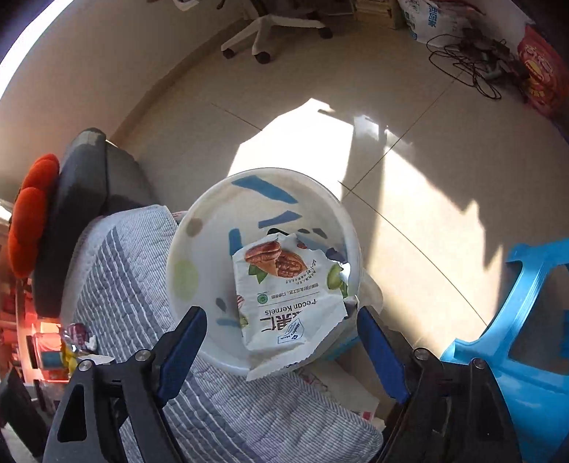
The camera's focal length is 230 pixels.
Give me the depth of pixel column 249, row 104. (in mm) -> Roughly 722 mm.
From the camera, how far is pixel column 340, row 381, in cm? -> Around 34.4 cm.
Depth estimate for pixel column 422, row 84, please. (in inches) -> 20.2 in or so.
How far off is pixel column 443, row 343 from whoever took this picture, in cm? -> I'd say 33.3 cm.
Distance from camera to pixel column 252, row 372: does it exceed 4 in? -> Yep
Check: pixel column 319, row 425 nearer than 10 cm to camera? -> Nope
